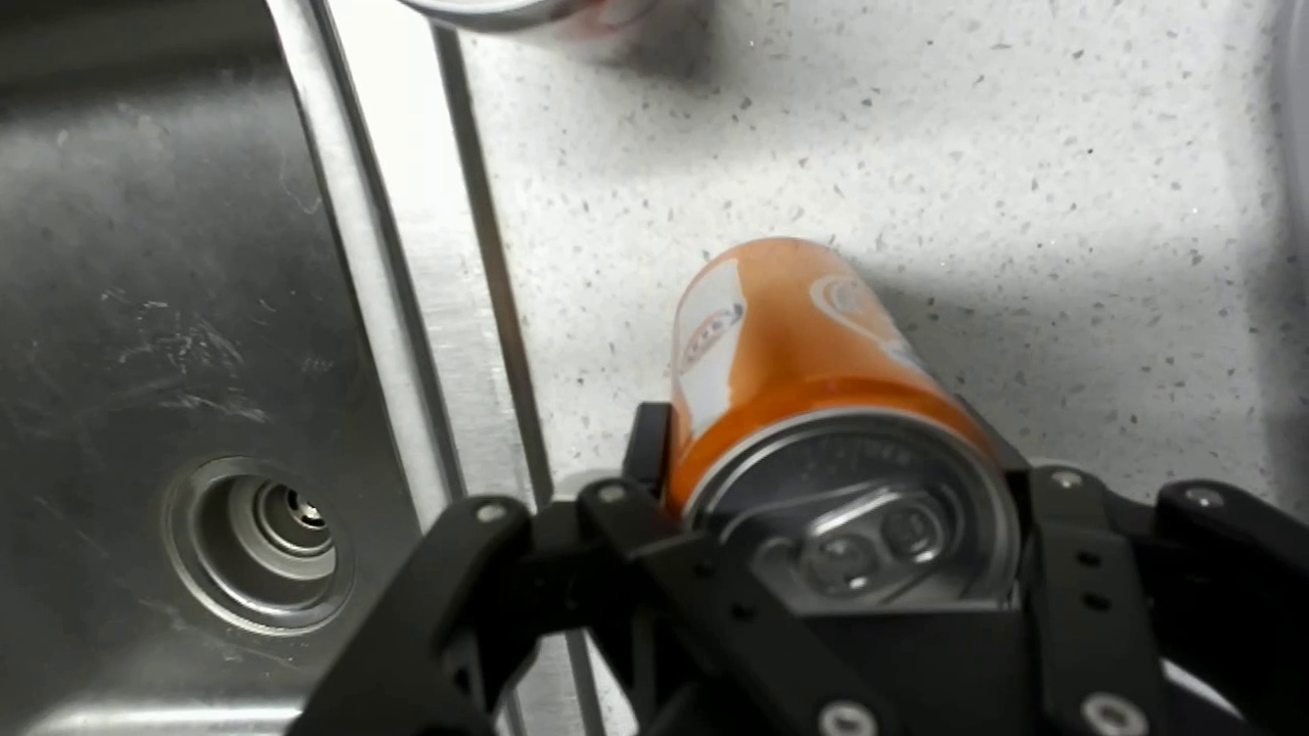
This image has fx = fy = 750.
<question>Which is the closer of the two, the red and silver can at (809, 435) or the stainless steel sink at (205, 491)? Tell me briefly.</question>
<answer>Looks like the red and silver can.</answer>
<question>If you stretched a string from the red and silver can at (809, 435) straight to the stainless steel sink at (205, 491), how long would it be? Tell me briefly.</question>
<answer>About 0.427 m.</answer>
